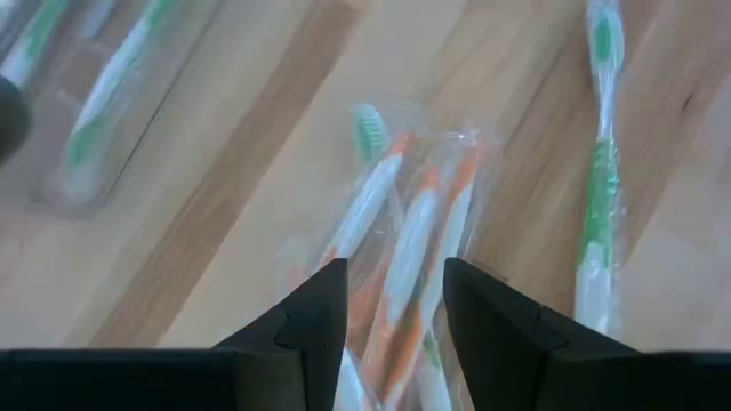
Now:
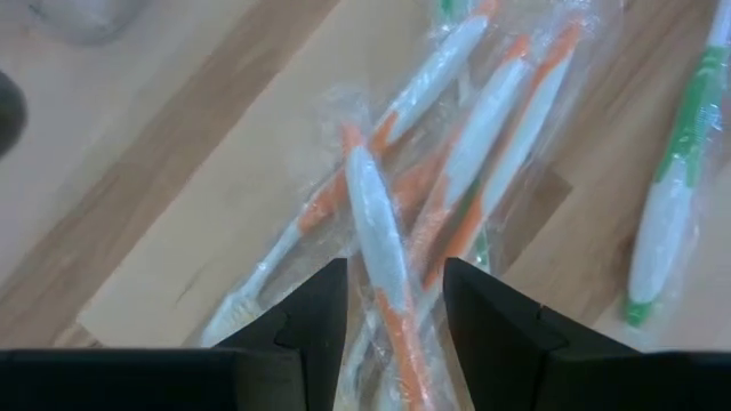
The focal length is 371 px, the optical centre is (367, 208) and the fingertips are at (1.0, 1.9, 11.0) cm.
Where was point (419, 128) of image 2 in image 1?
[357, 259]
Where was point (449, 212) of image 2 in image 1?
[394, 328]
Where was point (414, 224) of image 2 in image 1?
[365, 345]
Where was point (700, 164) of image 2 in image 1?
[612, 248]
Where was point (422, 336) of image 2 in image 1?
out of view
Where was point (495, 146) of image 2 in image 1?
[425, 262]
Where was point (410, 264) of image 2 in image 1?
[365, 383]
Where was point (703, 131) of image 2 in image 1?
[608, 217]
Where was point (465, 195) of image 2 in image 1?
[406, 310]
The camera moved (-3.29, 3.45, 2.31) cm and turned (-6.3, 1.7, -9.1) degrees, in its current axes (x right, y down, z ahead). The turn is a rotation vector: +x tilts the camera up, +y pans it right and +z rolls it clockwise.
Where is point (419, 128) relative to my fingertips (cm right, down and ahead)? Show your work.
In image 1: (357, 259)
Lens distortion: small
With the camera's turn undone = (357, 259) rotated by (6.3, -1.7, 9.1) degrees = (341, 215)
Shift in y = 215 - 128 = 87 px
Pixels from centre = 215 - 208 = 7 px
Depth = (focal length * move down - pixels from centre * move ahead) / shift = (371 * 3.45 - 7 * 2.31) / 87 = (1279.95 - 16.17) / 87 = 1263.78 / 87 = 14.5 cm
Right of the camera = (x - centre x) * depth / focal length = (419 - 367) * 14.5 / 371 = 2.0 cm
Down from the camera = (y - centre y) * depth / focal length = (128 - 208) * 14.5 / 371 = -3.1 cm
From the fingertips = (right, down, depth) - fingertips = (2.0, -3.1, 14.5) - (1.0, 1.9, 11.0) = (1.0, -5.0, 3.5) cm
Is that point where the fingertips would close? no
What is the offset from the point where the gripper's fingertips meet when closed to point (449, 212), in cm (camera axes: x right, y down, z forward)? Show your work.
In image 1: (394, 328)
Lens distortion: small
With the camera's turn undone = (394, 328) rotated by (6.3, -1.7, 9.1) degrees = (367, 286)
Shift in x = 367 - 449 = -82 px
Pixels from centre = 367 - 367 = 0 px
Depth = (focal length * move right - pixels from centre * move ahead) / shift = (371 * (-3.29) - 0 * 2.31) / (-82) = (-1220.59 - 0) / (-82) = -1220.59 / (-82) = 14.9 cm
Right of the camera = (x - centre x) * depth / focal length = (449 - 367) * 14.9 / 371 = 3.3 cm
Down from the camera = (y - centre y) * depth / focal length = (212 - 208) * 14.9 / 371 = 0.2 cm
From the fingertips = (right, down, depth) - fingertips = (3.3, 0.2, 14.9) - (1.0, 1.9, 11.0) = (2.3, -1.7, 3.9) cm
Is that point where the fingertips would close? no
